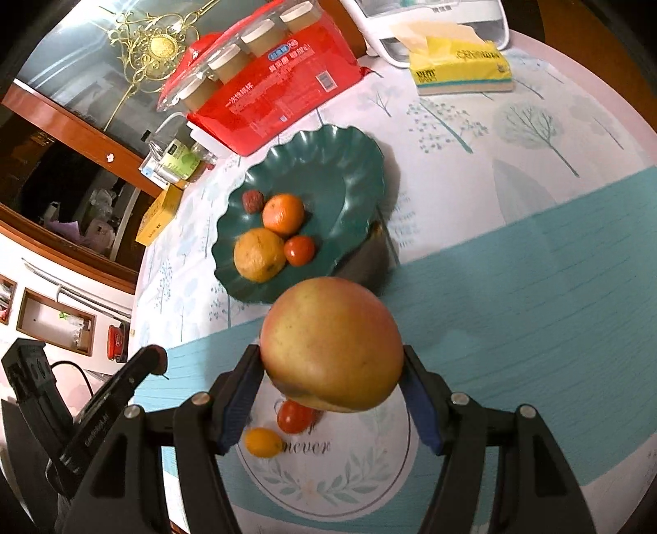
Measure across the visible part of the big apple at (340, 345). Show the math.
Actual size ≈ 6.2 cm
Edge pixels: (259, 335), (404, 353)
Size in pixels = √((404 - 259)² + (353 - 335)²) = 146 px
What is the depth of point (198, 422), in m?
0.063
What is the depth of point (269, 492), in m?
0.186
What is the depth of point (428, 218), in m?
0.202
